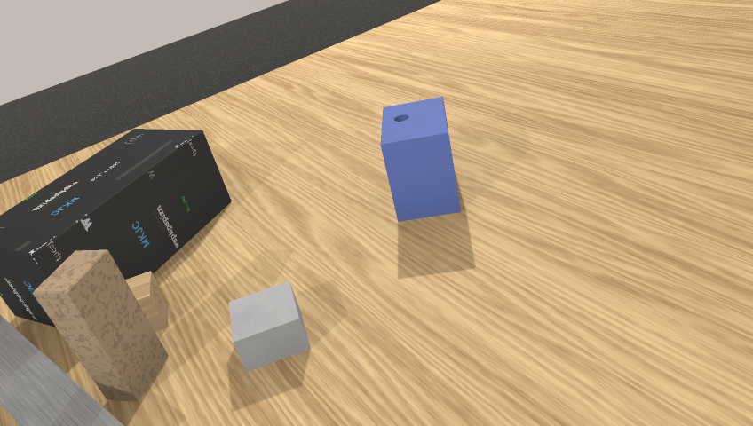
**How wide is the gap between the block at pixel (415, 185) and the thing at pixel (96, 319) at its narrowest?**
7 inches

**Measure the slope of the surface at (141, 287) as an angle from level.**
0 degrees

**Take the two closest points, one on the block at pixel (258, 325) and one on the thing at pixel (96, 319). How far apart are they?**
2 inches

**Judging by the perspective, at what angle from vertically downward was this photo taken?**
58 degrees

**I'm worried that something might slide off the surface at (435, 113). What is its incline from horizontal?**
0 degrees

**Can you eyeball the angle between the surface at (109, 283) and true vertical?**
0 degrees

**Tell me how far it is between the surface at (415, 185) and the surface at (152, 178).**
7 inches

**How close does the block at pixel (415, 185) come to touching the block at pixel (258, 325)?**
4 inches

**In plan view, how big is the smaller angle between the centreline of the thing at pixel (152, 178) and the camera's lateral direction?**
64 degrees

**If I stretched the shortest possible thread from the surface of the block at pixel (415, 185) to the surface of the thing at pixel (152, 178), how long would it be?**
6 inches

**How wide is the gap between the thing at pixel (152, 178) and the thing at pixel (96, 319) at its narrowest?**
2 inches

